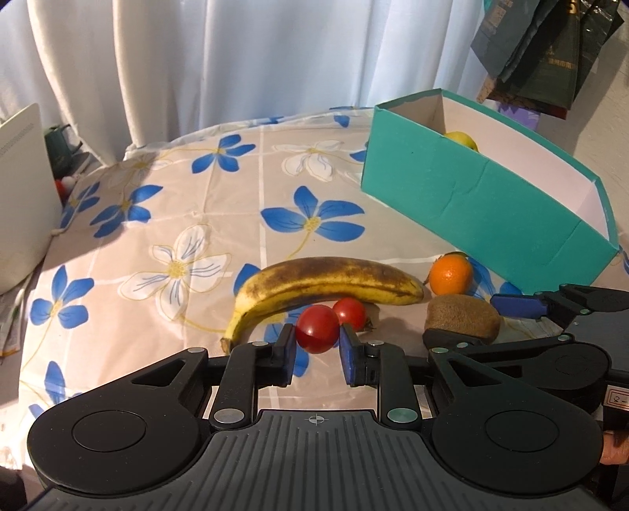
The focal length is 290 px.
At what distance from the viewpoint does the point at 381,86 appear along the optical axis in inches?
21.51

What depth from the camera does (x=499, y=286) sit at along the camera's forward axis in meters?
0.27

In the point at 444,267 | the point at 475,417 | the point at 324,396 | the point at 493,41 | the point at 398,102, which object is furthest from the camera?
the point at 493,41

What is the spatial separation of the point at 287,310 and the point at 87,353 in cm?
19.4

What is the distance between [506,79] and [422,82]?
9.20 inches

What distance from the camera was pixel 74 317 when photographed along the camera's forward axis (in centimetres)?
21.8

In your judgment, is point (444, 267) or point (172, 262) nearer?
point (444, 267)

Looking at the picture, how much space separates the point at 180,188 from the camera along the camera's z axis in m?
0.35

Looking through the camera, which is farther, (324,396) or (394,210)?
(394,210)

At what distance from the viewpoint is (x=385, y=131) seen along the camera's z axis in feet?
0.92

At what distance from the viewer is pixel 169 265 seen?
0.27 metres

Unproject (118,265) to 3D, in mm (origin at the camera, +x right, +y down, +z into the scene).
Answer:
(-208, 7, 263)

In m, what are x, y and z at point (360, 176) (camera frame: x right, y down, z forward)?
(0.059, -0.107, 0.369)

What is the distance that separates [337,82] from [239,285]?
480mm

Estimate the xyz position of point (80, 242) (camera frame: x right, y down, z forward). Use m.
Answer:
(-0.293, -0.022, 0.282)

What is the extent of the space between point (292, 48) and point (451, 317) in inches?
19.98

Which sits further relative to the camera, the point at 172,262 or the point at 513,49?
the point at 513,49

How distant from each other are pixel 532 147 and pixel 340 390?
0.42 meters

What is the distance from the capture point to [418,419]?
0.06m

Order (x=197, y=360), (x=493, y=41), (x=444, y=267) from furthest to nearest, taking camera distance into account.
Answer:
(x=493, y=41)
(x=444, y=267)
(x=197, y=360)

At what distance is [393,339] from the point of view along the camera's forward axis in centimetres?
22.8

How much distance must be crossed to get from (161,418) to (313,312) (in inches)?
4.01

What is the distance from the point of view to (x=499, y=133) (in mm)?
355
